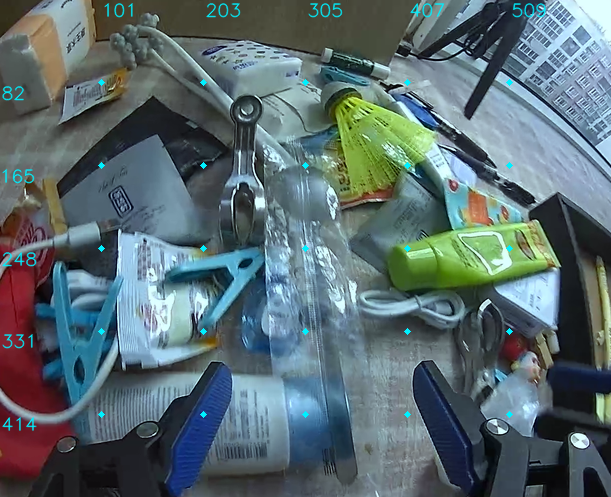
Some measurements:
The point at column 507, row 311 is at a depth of eighteen centimetres.
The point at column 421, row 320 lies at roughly eighteen centimetres from the camera.
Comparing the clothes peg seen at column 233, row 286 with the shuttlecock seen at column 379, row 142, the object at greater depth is the shuttlecock.
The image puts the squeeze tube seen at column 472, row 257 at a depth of eighteen centimetres.
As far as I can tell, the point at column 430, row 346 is eighteen centimetres from the camera.
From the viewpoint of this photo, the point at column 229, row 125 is twenty centimetres away.
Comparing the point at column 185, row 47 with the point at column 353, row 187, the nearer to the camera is the point at column 353, row 187.
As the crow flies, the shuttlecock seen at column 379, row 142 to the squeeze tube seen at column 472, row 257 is nine centimetres.
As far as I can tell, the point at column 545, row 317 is seventeen centimetres from the camera.
